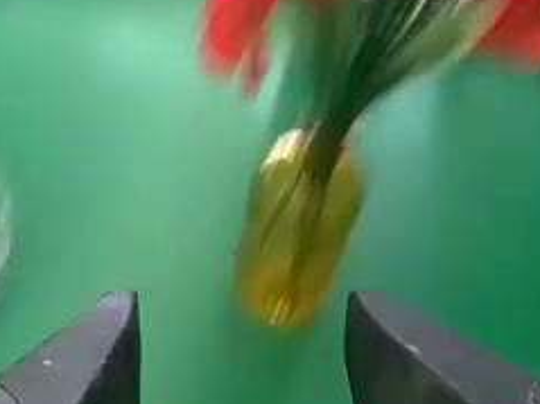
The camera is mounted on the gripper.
Operator: Looking at the picture, what's the actual width of the small yellow vase?
Robot: 2.3 in
Operator: Estimate depth: the small yellow vase.
Robot: 15.8 in
